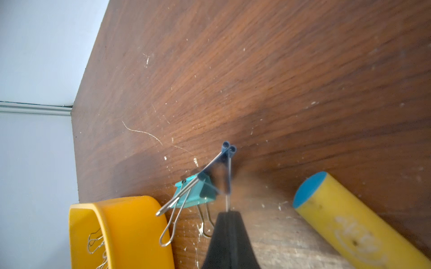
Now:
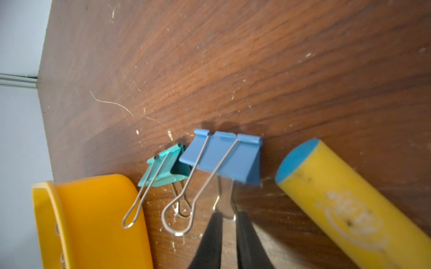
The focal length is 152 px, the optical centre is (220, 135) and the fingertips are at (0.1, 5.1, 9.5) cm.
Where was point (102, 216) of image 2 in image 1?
[137, 234]
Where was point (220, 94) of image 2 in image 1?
[241, 129]
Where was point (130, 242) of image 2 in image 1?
[158, 260]
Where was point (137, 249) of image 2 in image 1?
[164, 267]
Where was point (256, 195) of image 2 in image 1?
[275, 217]
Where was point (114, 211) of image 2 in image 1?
[145, 230]
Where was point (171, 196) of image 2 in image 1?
[196, 217]
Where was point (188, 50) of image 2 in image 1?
[212, 93]
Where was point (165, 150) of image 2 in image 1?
[192, 175]
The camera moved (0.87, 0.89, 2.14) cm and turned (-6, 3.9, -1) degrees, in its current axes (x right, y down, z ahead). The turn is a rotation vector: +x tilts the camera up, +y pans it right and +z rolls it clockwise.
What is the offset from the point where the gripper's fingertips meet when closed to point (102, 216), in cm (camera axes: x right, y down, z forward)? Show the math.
Same point in image 1: (137, 234)
Lens distortion: small
With the camera's turn undone = (137, 234) rotated by (6, -3.9, 1) degrees = (127, 215)
Parallax in x = 127 − 102 = 25 px
Pixels from centre = 127 − 220 = -93 px
Depth = (focal length × move right − pixels from centre × move ahead) ÷ parallax = (152 × 0.87 − (-93) × 2.14) ÷ 25 = (132.24 − (-199.02)) ÷ 25 = 331.26 ÷ 25 = 13.3 cm
Right of the camera ≈ -10.5 cm
Down from the camera ≈ 6.7 cm
From the fingertips = (right, down, depth) − fingertips = (-10.5, 6.7, 13.3) − (0.1, 5.1, 9.5) = (-10.6, 1.6, 3.8) cm
If I closed now, would that point be between the fingertips? no
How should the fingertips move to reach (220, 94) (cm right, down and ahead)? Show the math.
Same point in image 1: (241, 129)
Lens distortion: small
With the camera's turn undone = (241, 129) rotated by (6, -3.9, 1) degrees = (231, 113)
Parallax in y = 113 − 94 = 19 px
Pixels from centre = 113 − 135 = -22 px
Depth = (focal length × move down − pixels from centre × move ahead) ÷ parallax = (152 × 0.89 − (-22) × 2.14) ÷ 19 = (135.28 − (-47.08)) ÷ 19 = 182.36 ÷ 19 = 9.6 cm
Right of the camera ≈ 0.0 cm
Down from the camera ≈ -2.4 cm
From the fingertips = (right, down, depth) − fingertips = (0.0, -2.4, 9.6) − (0.1, 5.1, 9.5) = (-0.1, -7.5, 0.1) cm
If I closed now, would that point be between the fingertips? no
